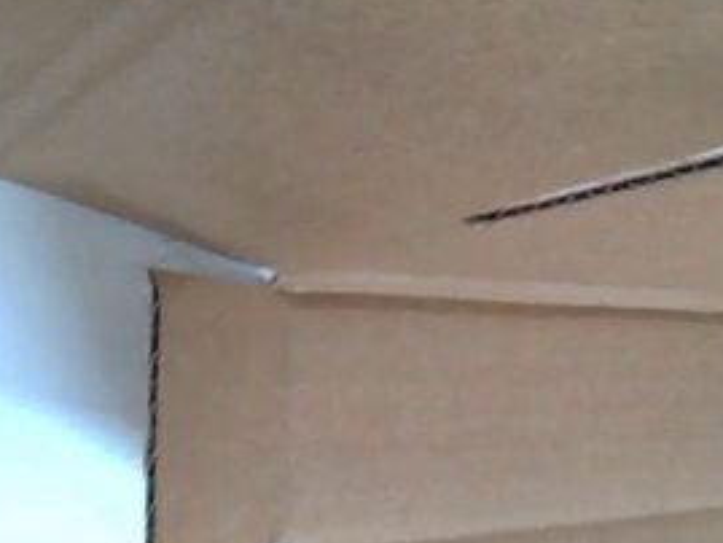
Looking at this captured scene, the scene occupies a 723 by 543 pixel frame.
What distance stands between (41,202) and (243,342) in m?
0.04

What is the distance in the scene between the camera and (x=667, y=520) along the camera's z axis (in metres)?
0.23

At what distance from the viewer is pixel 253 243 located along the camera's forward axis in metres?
0.17

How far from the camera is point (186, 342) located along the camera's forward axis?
172mm

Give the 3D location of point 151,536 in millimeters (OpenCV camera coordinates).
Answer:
(-33, 42, 167)

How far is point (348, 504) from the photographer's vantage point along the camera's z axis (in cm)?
18.9

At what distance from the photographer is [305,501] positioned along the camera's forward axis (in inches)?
7.22

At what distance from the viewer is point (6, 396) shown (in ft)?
0.51

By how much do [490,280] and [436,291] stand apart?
1.1 centimetres

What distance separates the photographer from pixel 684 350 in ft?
0.79

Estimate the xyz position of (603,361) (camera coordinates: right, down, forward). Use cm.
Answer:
(5.2, 1.9, 22.5)

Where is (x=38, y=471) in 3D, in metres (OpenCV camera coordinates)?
(-0.049, 0.030, 0.158)

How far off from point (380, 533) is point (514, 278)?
0.178ft

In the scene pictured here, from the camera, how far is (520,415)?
0.21m

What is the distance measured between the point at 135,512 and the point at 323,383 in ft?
0.13

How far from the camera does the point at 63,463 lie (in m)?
0.16

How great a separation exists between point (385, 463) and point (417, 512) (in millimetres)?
12

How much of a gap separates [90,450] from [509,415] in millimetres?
86
